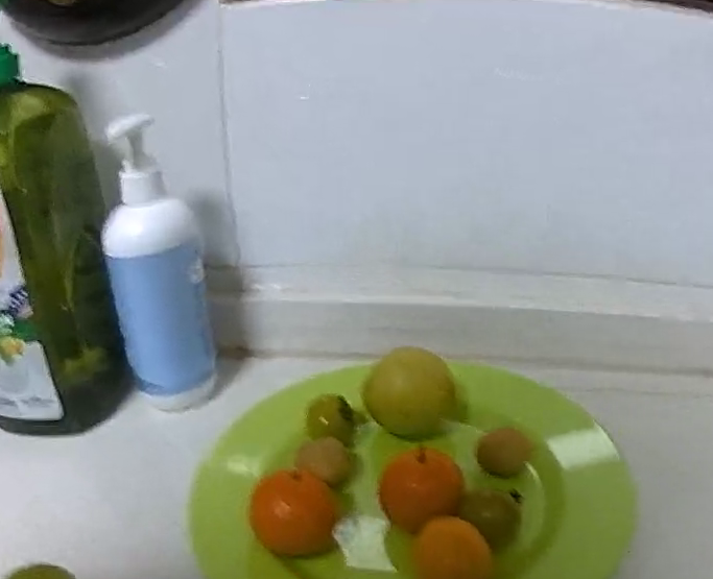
- depth at pixel [416, 264]: 0.440 m
- the white pump bottle at pixel [161, 294] depth (from camera): 0.379 m
- farther object (the green plate at pixel [594, 503] | the dish soap bottle at pixel [9, 273]): the dish soap bottle
- pixel [57, 65] depth value: 0.428 m
- pixel [420, 578] depth value: 0.246 m
- camera-to-pixel [288, 517] distance: 0.269 m
- 3D distance between the green plate at pixel [594, 503] and the dish soap bottle at pixel [9, 273]: 0.352 m
